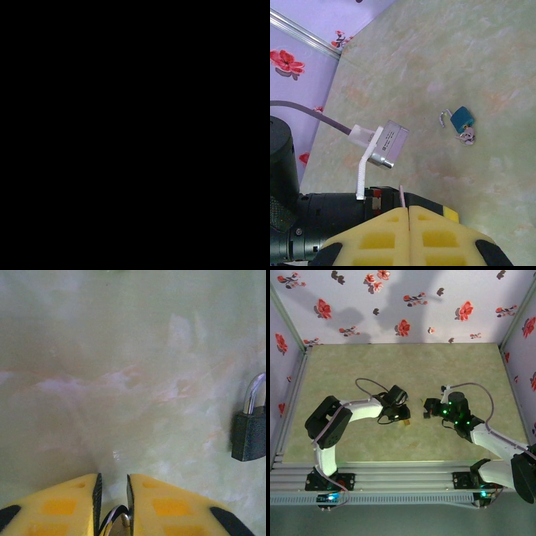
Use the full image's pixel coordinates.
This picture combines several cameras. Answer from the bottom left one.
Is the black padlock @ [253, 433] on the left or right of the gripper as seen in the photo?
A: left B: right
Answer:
B: right
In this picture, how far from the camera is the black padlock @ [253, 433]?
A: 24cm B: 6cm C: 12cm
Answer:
C: 12cm
